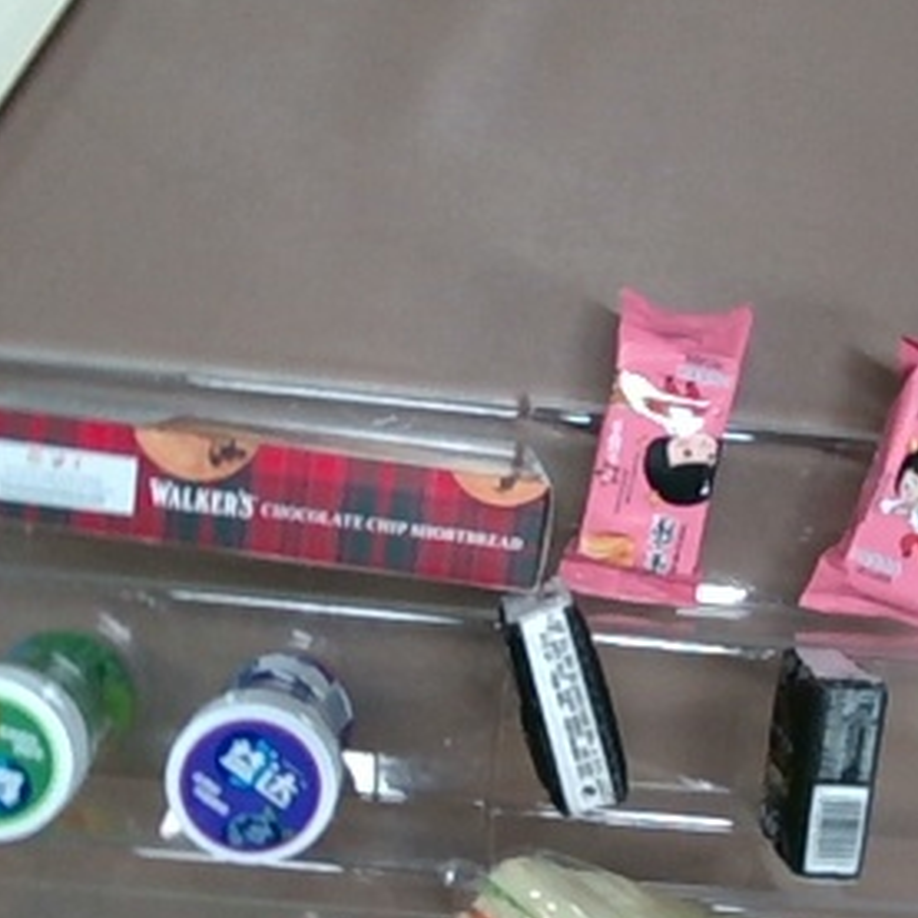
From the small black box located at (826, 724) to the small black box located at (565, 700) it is 4 inches.
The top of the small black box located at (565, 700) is 6 inches above the table.
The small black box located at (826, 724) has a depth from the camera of 17 inches.
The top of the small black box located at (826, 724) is 6 inches above the table.
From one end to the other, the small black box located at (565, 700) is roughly 3 inches.
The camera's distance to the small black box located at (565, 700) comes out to 17 inches.
